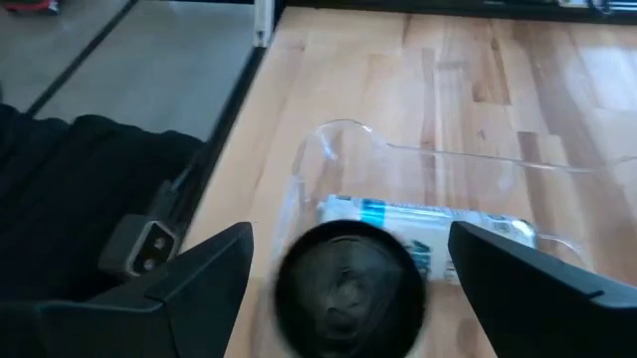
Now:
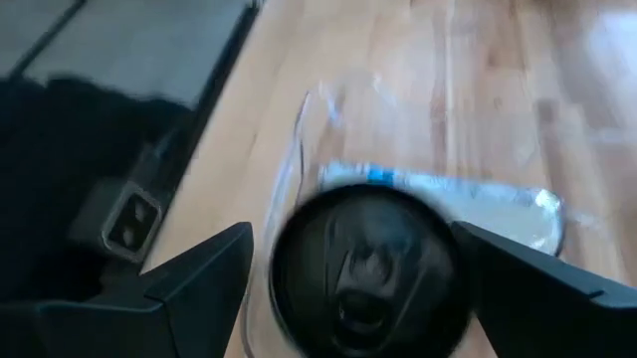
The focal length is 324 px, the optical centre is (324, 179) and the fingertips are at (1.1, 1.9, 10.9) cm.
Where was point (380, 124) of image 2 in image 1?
[374, 161]
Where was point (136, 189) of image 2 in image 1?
[156, 220]
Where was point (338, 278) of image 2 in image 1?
[326, 300]
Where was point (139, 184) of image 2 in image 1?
[159, 216]
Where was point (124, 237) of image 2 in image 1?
[146, 264]
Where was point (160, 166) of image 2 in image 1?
[177, 200]
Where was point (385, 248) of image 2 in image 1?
[362, 277]
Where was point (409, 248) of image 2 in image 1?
[380, 277]
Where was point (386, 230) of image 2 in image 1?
[364, 262]
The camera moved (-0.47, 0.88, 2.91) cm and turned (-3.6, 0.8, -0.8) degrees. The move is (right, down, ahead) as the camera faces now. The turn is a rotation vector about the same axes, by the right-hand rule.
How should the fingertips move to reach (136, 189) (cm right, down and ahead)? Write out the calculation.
Same point in image 1: (156, 220)
Lens distortion: small
Without the rotation = (156, 220) rotated by (3.6, -0.8, 0.8) degrees = (151, 197)
Parallax in x = 151 - 136 = 15 px
Pixels from centre = 151 - 324 = -173 px
Depth = (focal length × move right - pixels from centre × move ahead) / parallax = (324 × (-0.47) - (-173) × 2.91) / 15 = (-152.28 - (-503.43)) / 15 = 351.15 / 15 = 23.4 cm
Right of the camera = (x - centre x) × depth / focal length = (136 - 324) × 23.4 / 324 = -13.6 cm
Down from the camera = (y - centre y) × depth / focal length = (189 - 179) × 23.4 / 324 = 0.7 cm
Offset = (right, down, depth) - fingertips = (-13.6, 0.7, 23.4) - (1.1, 1.9, 10.9) = (-14.7, -1.2, 12.5) cm
Between the fingers? no
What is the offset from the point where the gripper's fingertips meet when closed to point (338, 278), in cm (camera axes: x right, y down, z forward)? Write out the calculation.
Same point in image 1: (326, 300)
Lens distortion: small, but the parallax is too slight for a reliable depth
Estimated depth ≈ 9.1 cm
Right of the camera = (x - centre x) × depth / focal length = (338 - 324) × 9.1 / 324 = 0.4 cm
Down from the camera = (y - centre y) × depth / focal length = (278 - 179) × 9.1 / 324 = 2.8 cm
Offset = (right, down, depth) - fingertips = (0.4, 2.8, 9.1) - (1.1, 1.9, 10.9) = (-0.7, 0.9, -1.8) cm
Between the fingers? yes
